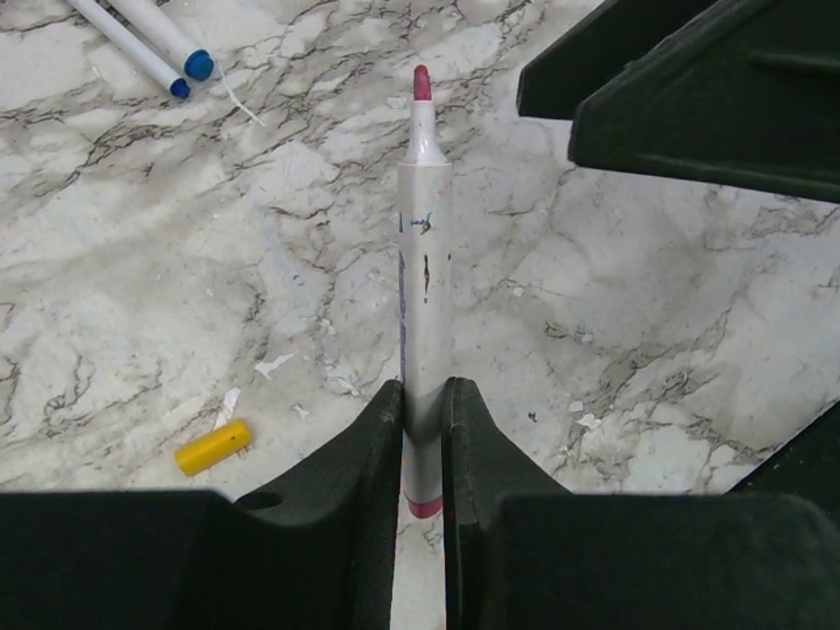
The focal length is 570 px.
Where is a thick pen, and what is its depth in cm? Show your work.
Pixel: (423, 169)
Endpoints: (400, 292), (450, 291)
Apparent size = √((450 − 400)² + (292 − 291)²) = 50 px
True size ≈ 1.2 cm
Distance from the camera = focal length × true size / apparent size = 570 × 1.2 / 50 = 13.7 cm
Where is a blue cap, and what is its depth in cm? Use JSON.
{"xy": [200, 62], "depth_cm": 27.6}
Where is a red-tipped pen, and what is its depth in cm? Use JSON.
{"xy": [423, 97], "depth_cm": 12.9}
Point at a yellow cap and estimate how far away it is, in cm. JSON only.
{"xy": [230, 439], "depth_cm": 24.4}
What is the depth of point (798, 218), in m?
0.366
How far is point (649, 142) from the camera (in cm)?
11.3
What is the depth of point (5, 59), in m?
0.264
